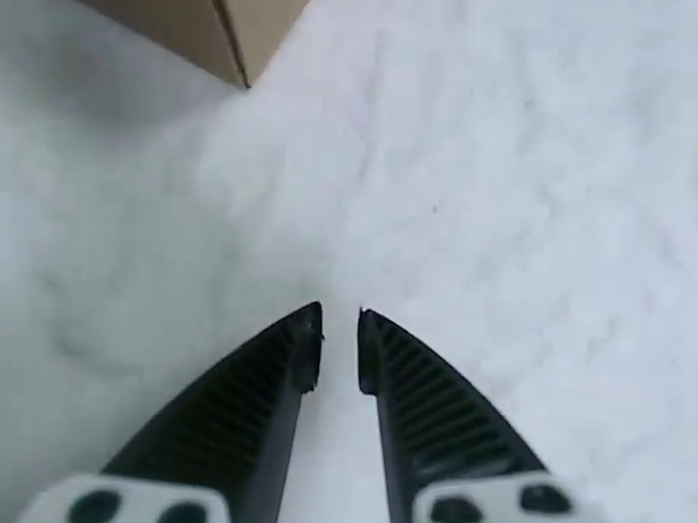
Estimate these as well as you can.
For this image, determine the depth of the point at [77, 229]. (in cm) 16.4 cm.
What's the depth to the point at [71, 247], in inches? 6.4 in.
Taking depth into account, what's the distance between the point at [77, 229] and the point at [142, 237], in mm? 19 mm.
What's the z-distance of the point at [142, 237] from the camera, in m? 0.164 m.
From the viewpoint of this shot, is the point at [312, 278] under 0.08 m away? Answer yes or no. No.
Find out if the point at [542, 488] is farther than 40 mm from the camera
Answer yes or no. Yes.
